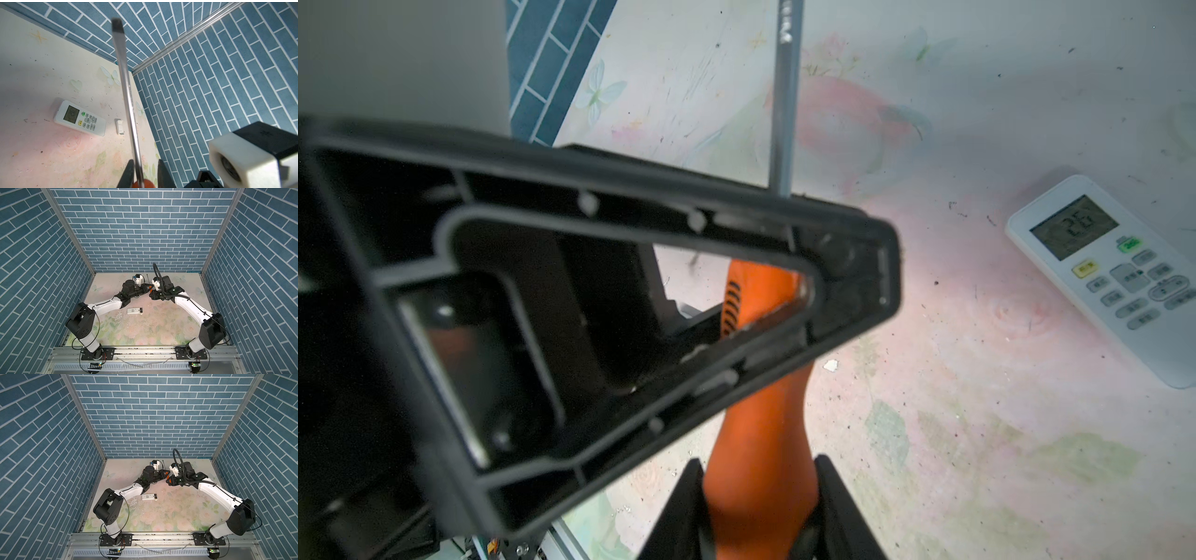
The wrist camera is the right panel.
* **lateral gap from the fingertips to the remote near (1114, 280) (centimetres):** right by 23.1
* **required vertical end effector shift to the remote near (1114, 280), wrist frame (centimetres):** up by 0.4
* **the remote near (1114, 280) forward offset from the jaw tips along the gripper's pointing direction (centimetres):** 11.9
